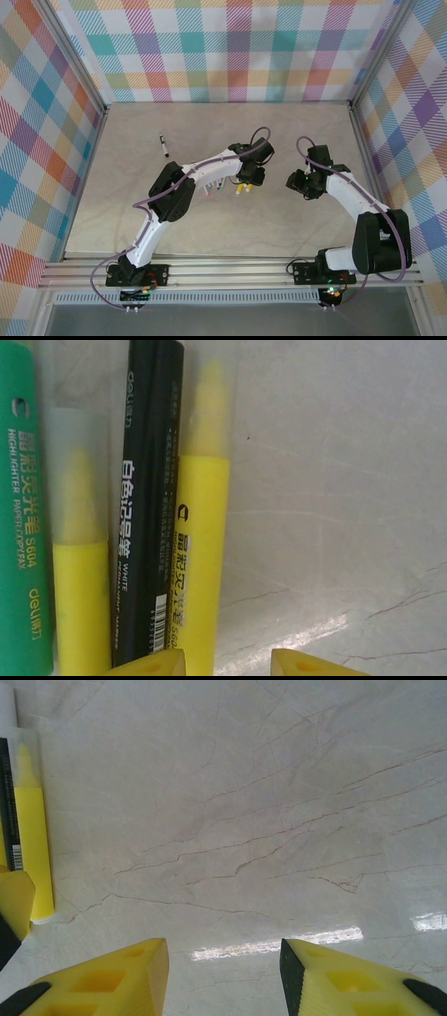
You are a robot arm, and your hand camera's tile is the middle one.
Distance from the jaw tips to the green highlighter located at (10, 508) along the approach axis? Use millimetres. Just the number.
16

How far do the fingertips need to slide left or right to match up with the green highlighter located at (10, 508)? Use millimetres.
left: 57

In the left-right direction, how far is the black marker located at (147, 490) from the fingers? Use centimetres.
left: 2.2

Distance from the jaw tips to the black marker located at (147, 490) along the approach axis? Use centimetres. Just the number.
2.0

